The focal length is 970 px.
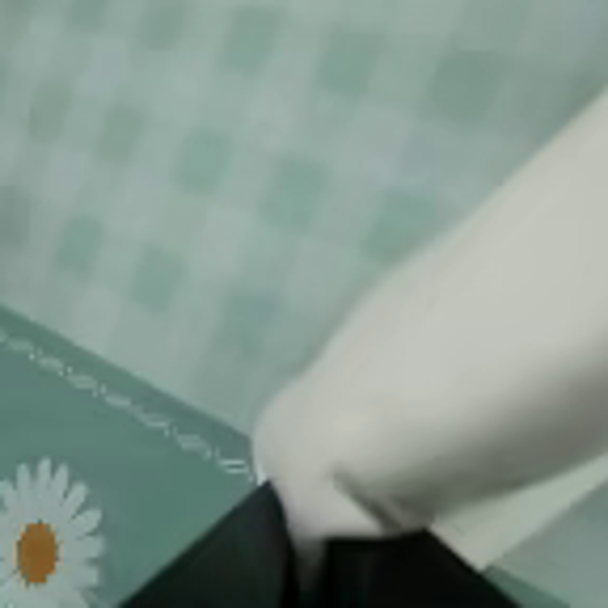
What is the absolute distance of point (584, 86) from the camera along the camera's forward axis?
1.536 ft

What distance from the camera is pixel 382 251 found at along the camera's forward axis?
20.63 inches

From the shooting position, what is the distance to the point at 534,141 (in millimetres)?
480

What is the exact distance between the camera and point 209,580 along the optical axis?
0.450 feet

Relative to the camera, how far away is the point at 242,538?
154 millimetres

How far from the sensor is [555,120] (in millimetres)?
475
